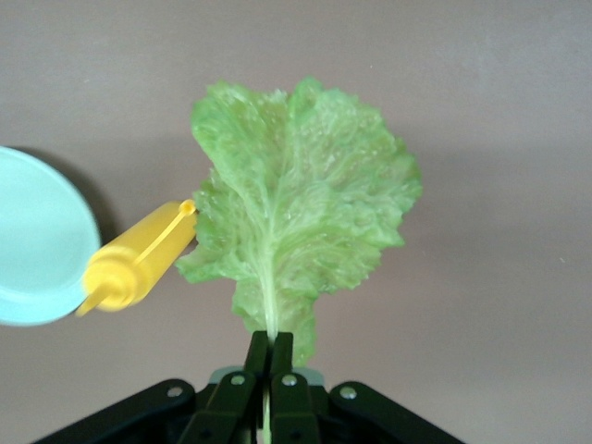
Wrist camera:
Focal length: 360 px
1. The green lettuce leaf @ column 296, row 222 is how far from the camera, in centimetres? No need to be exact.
18 cm.
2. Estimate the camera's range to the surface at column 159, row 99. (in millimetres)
351 mm.
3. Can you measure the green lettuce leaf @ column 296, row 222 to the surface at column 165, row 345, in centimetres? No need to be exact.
34 cm.
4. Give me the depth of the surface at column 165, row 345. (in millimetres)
440 mm.
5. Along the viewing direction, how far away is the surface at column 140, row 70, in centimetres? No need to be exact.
34 cm.
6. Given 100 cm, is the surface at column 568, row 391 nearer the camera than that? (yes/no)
Yes.
